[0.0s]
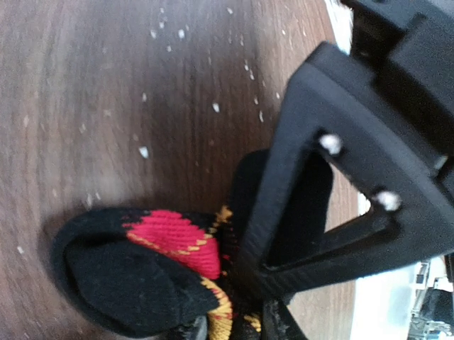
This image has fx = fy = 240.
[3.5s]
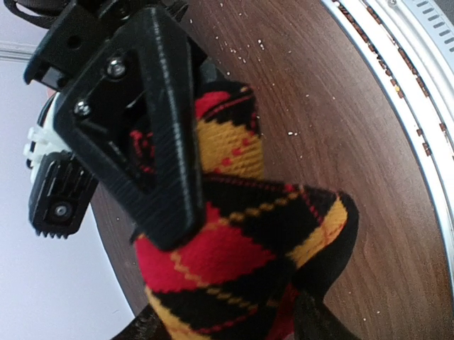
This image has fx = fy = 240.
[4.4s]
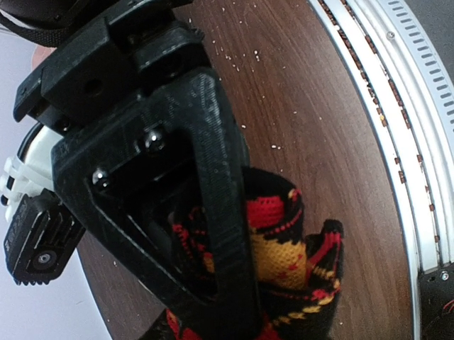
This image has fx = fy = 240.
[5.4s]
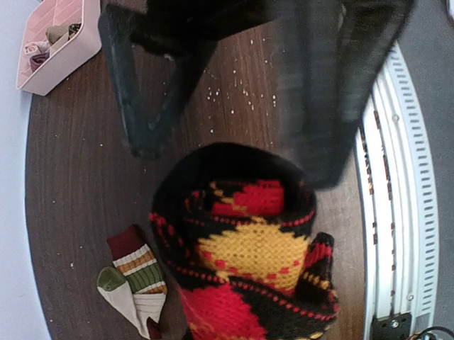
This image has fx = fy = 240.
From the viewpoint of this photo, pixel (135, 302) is 34 centimeters away.
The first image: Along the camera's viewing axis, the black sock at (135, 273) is 6 centimeters out.
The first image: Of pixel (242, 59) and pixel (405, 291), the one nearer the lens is pixel (242, 59).
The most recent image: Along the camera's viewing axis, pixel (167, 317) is 7 centimeters out.
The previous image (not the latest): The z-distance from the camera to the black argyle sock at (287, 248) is 7 centimeters.
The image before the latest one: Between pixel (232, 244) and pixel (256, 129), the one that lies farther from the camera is pixel (256, 129).
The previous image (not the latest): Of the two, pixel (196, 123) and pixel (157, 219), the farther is pixel (157, 219).
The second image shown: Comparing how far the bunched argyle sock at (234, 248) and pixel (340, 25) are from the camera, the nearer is the bunched argyle sock at (234, 248).
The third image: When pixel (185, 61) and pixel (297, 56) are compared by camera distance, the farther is pixel (297, 56).
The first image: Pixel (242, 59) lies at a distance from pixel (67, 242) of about 12 centimeters.
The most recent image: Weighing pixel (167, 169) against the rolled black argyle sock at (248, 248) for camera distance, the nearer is the rolled black argyle sock at (248, 248).
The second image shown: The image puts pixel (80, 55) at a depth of 7 centimeters.
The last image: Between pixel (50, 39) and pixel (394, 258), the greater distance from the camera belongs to pixel (50, 39).
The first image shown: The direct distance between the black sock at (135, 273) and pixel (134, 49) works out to 8 centimeters.
